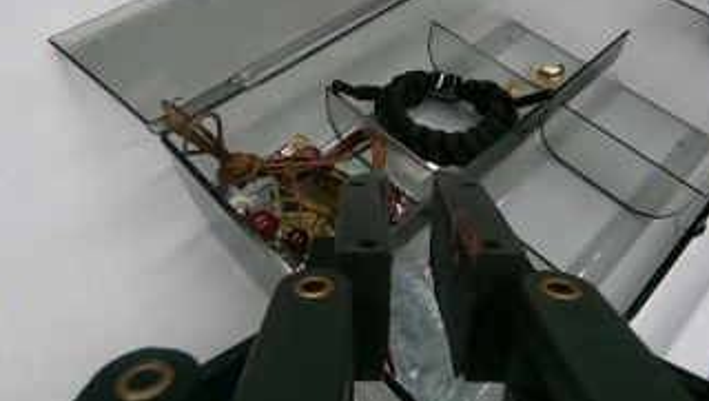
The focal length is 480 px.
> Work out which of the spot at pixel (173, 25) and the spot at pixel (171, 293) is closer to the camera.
The spot at pixel (171, 293).
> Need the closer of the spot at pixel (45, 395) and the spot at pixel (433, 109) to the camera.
The spot at pixel (45, 395).
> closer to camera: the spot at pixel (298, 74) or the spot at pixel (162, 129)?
The spot at pixel (162, 129).
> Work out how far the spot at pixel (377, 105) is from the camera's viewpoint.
About 18.8cm.
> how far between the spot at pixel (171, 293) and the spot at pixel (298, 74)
About 8.4cm.
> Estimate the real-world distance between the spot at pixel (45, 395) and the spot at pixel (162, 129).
About 8.5cm.
